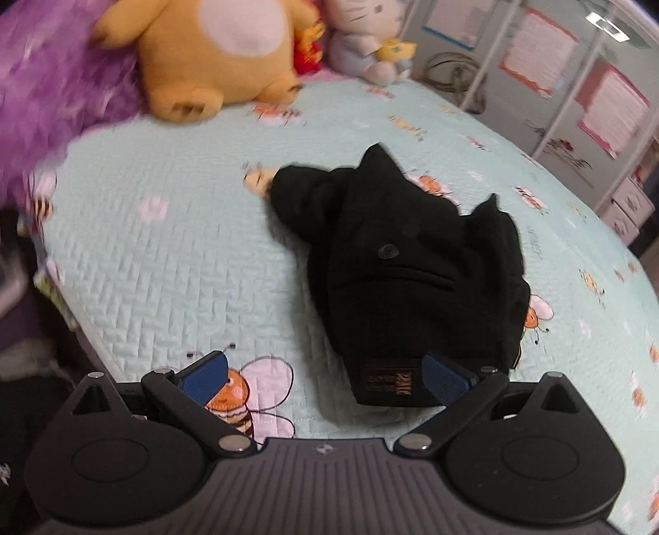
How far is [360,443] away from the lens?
63 millimetres

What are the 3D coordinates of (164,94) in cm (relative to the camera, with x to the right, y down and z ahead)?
(-31.7, -36.9, 46.9)

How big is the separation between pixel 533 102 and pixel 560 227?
5.364 ft

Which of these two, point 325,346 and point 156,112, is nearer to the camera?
point 325,346

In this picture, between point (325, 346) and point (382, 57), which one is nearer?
point (325, 346)

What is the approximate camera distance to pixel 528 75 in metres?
1.51

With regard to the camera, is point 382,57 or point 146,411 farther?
point 382,57

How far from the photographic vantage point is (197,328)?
289mm

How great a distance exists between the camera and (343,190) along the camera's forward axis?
375mm

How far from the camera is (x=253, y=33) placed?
0.51m

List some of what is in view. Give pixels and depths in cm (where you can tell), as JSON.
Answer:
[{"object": "yellow plush", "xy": [214, 54], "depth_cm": 49.3}, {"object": "quilt", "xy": [164, 255], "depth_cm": 32.5}, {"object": "white plush", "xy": [366, 37], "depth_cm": 94.9}, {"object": "purple fluffy cloth", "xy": [54, 86]}, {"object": "black garment", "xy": [407, 280]}]

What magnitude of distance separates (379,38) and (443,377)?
54.14 inches

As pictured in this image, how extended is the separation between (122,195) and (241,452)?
16.94 inches

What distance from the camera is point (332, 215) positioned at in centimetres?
36.4

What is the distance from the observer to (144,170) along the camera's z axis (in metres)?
0.40

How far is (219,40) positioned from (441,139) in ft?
2.29

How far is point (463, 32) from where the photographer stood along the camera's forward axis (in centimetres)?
157.6

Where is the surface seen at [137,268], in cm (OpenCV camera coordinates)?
(-21.3, -1.3, 30.5)
